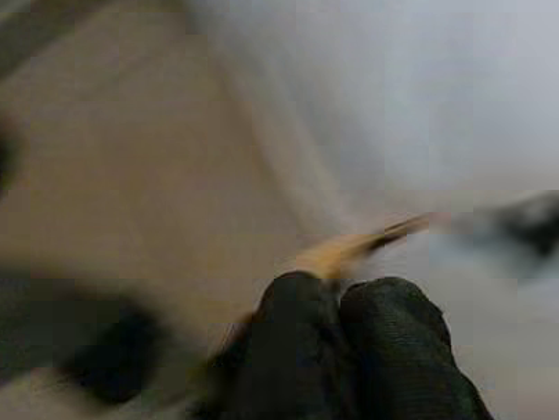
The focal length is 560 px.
what's the gap in depth from pixel (341, 366) to pixel (183, 168) Around 778 millimeters.
What is the depth value of pixel (372, 365)? Around 67 millimeters.
For this image, determine the depth of pixel (342, 355). Around 71 millimeters.
Estimate the distance from the camera to pixel (289, 351). Around 67 millimeters.
